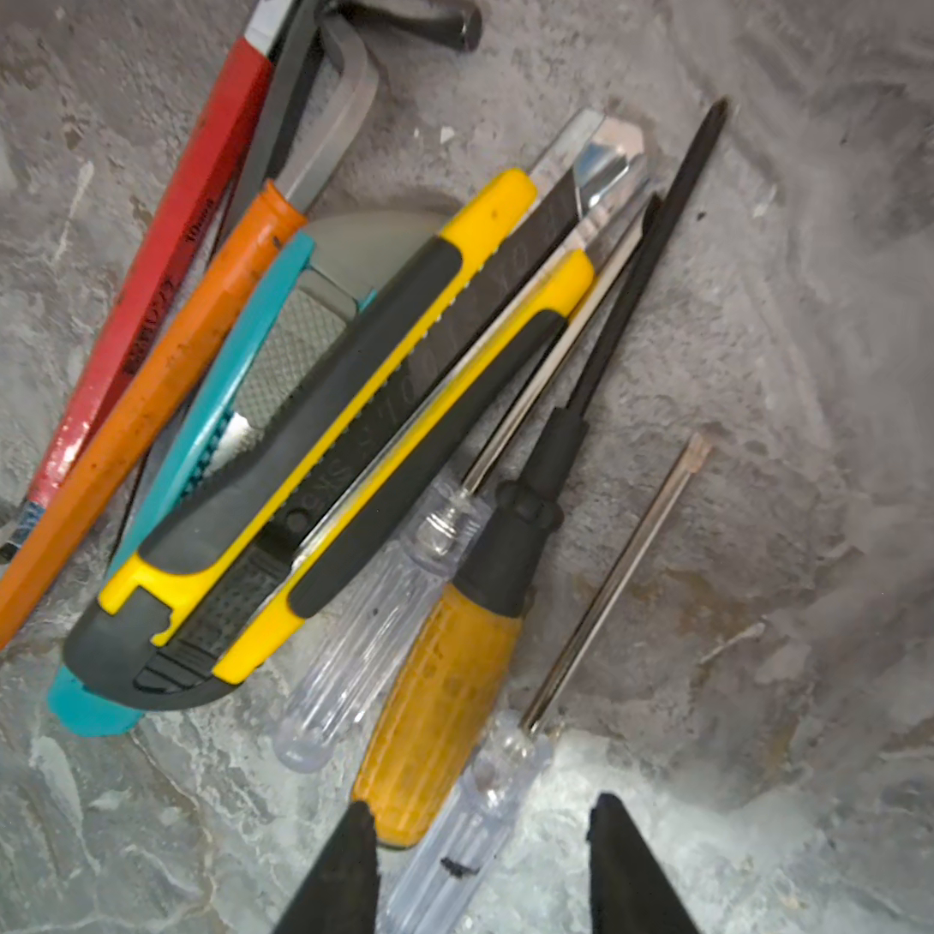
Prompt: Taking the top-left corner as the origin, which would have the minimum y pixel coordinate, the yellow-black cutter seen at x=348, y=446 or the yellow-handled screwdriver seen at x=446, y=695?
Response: the yellow-black cutter

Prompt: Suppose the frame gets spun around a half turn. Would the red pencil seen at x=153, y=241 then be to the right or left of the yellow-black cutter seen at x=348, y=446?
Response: right

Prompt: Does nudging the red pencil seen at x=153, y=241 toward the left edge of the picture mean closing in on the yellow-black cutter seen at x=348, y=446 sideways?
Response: no

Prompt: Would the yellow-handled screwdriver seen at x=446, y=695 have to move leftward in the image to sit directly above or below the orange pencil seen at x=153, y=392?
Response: yes

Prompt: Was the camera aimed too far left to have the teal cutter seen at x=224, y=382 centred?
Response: no

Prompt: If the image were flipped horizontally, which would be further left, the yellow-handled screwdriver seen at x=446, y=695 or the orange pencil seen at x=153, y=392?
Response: the yellow-handled screwdriver

